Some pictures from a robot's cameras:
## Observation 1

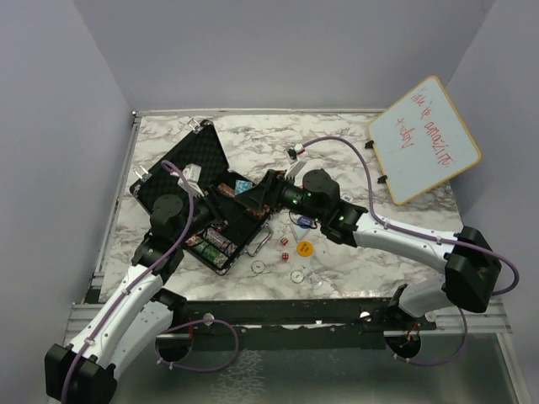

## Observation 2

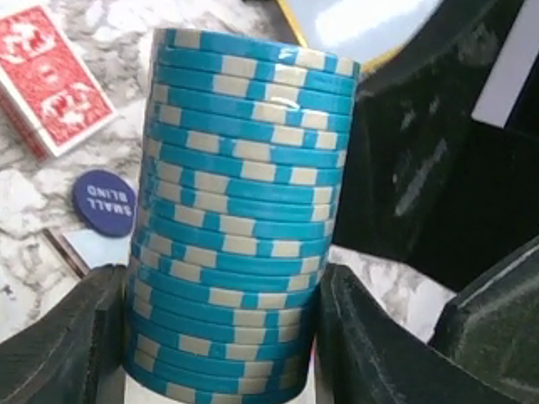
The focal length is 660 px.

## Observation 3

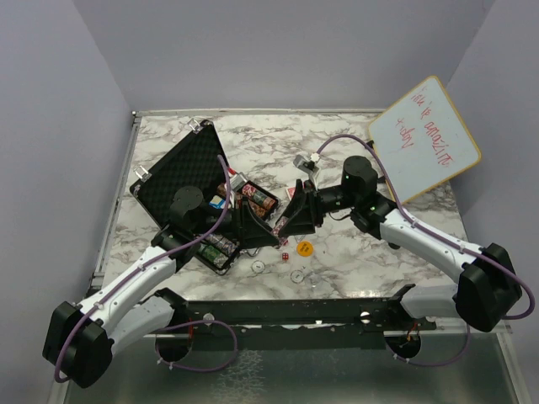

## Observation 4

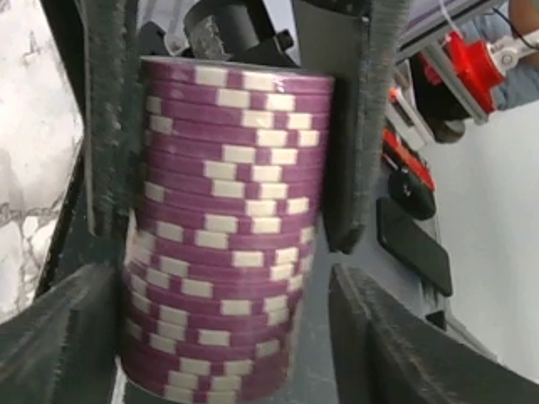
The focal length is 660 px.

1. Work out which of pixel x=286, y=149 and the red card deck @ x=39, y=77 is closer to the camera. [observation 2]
Pixel x=286, y=149
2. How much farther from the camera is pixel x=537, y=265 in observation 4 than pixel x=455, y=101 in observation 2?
259.8 centimeters
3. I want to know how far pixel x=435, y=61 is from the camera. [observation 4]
Approx. 148.9 centimeters
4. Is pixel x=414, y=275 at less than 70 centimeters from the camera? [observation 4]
No
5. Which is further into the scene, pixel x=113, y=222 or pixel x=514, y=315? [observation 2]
Pixel x=113, y=222
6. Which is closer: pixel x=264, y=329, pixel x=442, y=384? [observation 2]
Pixel x=442, y=384
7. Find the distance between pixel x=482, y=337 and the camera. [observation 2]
Approx. 10.3 centimeters
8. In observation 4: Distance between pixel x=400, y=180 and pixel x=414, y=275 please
Approx. 14.0 centimeters
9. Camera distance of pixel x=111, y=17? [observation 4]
Approx. 11.5 centimeters
